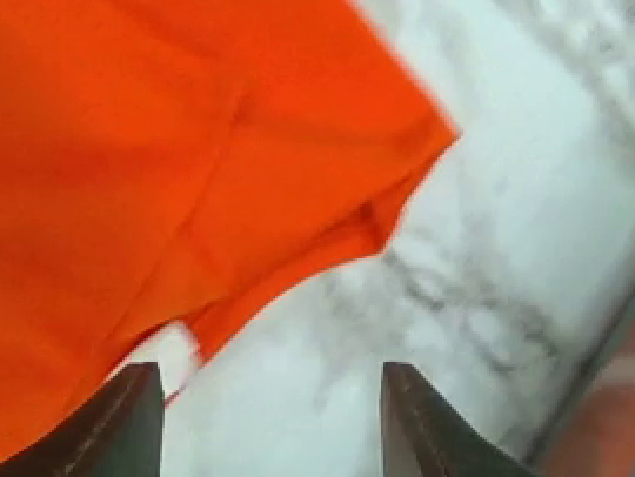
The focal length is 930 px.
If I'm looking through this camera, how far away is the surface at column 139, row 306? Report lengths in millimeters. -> Close to 267mm.
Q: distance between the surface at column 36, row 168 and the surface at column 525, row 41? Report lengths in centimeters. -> 16.8cm
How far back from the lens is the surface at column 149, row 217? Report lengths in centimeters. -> Close to 26.2cm.
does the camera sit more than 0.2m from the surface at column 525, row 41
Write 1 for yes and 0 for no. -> 1
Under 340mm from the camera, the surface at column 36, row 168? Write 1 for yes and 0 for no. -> 1
